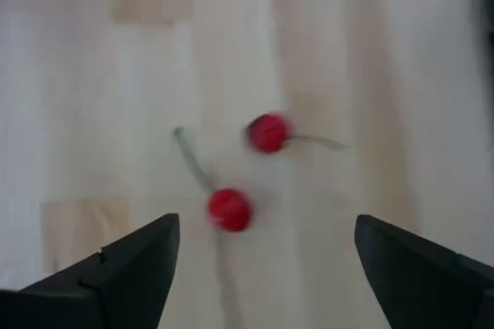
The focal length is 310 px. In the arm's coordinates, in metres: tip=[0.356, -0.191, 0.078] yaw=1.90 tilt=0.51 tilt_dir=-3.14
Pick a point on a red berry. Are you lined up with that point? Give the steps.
Red berry: at (229, 205)
Going straight down, the gripper lands at: (245, 223)
Error right in the picture ≈ -0.008 m
Error up in the picture ≈ 0.009 m
Picture right, in the arm's axes = (cos(yaw), sin(yaw)) = (cos(1.90), sin(1.90)) = (-0.323, 0.946)
Picture up, in the arm's axes = (-sin(yaw), cos(yaw)) = (-0.946, -0.323)
Move = error right × picture right + error up × picture up = -0.008 × (-0.323, 0.946) + 0.009 × (-0.946, -0.323) = (-0.006, -0.010) m
Target = tip + move = (0.356, -0.191) + (-0.006, -0.010) = (0.350, -0.201) m
Length of the move = √((-0.006)² + (-0.010)²) = 0.012 m
Lined up (within 0.02 m)? 0.012 < 0.02, so yes
